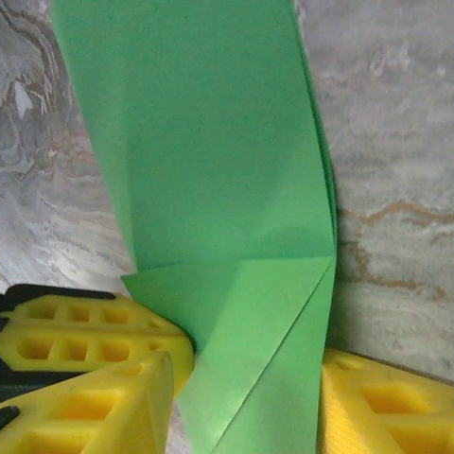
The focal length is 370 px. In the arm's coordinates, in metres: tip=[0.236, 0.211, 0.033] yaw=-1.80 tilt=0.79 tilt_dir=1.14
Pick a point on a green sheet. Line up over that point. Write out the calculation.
Green sheet: at (193, 89)
Spot straight below the gripper: (279, 340)
Gap right in the image ≈ -0.030 m
Gap up in the image ≈ 0.069 m
Image right, in the arm's axes = (cos(yaw), sin(yaw)) = (cos(-1.80), sin(-1.80)) = (-0.227, -0.974)
Image up, in the arm's axes = (-sin(yaw), cos(yaw)) = (0.974, -0.227)
Move = gap right × image right + gap up × image up = -0.030 × (-0.227, -0.974) + 0.069 × (0.974, -0.227) = (0.074, 0.014) m
Target = tip + move = (0.236, 0.211) + (0.074, 0.014) = (0.310, 0.225) m
Distance to move = √(0.074² + 0.014²) = 0.075 m
Lined up before moving (within 0.02 m)? 0.075 ≥ 0.02, so no
